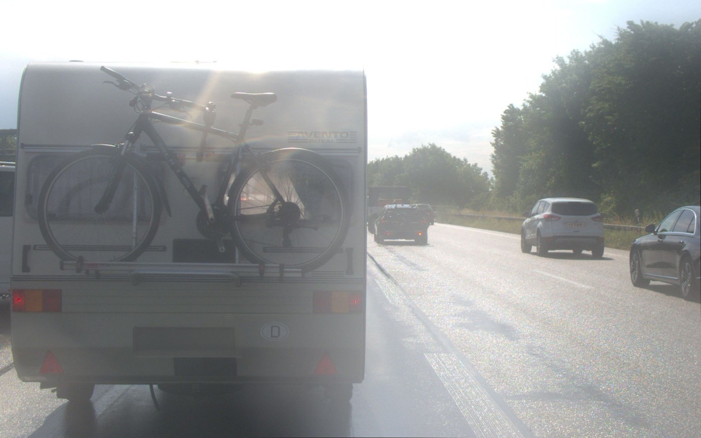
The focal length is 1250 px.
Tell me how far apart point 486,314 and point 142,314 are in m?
9.56

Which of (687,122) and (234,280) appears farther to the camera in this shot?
(687,122)

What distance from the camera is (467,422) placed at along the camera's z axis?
8.47m

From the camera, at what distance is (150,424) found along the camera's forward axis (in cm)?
739

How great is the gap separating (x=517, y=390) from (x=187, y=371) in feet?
12.0

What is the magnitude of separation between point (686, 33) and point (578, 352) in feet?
131

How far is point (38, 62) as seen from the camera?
7489 millimetres

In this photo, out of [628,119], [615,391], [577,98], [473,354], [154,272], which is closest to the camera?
[154,272]

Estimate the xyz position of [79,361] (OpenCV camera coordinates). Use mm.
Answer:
(-1592, 862, 7398)

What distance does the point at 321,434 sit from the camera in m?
7.42

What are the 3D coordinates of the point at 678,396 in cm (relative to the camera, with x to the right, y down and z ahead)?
(258, 141, 978)

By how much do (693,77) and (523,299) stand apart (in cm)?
3267

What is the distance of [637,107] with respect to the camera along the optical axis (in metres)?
49.7

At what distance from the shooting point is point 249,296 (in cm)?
731

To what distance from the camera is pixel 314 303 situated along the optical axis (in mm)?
7378

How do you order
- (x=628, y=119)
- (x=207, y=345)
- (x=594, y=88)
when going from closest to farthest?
(x=207, y=345) → (x=628, y=119) → (x=594, y=88)

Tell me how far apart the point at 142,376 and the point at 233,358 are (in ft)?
1.81

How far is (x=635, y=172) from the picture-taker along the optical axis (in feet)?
192

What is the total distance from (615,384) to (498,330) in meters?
4.25

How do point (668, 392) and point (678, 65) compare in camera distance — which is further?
point (678, 65)

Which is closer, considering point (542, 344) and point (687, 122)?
point (542, 344)

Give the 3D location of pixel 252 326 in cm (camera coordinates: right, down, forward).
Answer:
(-57, 66, 737)

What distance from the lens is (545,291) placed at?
69.0ft
